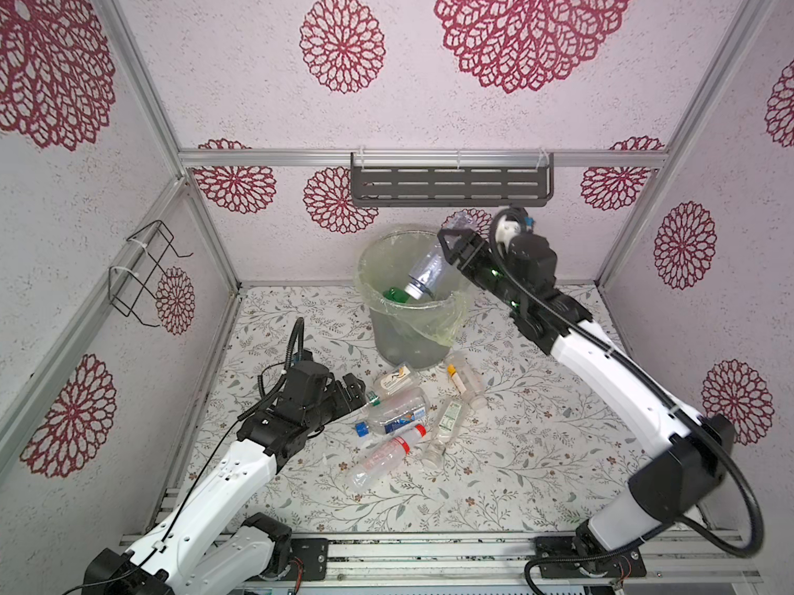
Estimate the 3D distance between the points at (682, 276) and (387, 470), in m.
0.84
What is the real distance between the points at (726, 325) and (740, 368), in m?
0.09
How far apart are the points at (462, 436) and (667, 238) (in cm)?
72.6
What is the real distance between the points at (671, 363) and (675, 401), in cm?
62.6
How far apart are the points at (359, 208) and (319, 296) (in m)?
0.30
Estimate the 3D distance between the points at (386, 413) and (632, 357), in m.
0.73
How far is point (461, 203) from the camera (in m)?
0.95
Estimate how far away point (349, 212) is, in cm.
108.5
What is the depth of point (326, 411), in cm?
68.9
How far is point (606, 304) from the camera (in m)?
1.25
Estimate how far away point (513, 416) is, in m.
0.95
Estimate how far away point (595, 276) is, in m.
1.27
